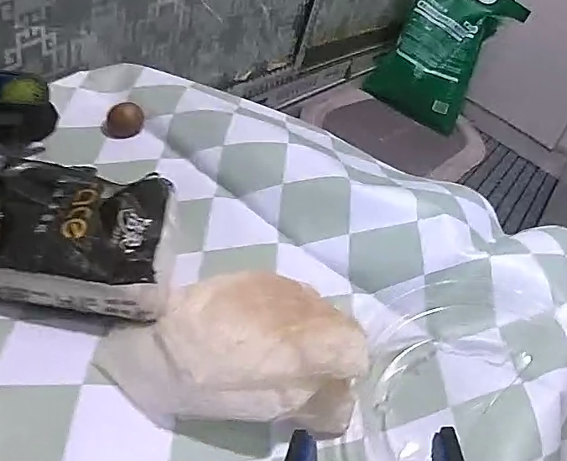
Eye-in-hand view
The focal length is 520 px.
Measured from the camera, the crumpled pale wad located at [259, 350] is 14 cm away.
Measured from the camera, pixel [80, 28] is 59 cm away.
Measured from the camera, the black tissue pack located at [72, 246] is 15 cm away.
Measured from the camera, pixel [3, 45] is 51 cm away.
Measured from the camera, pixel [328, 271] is 20 cm away.
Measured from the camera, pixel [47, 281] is 15 cm away.
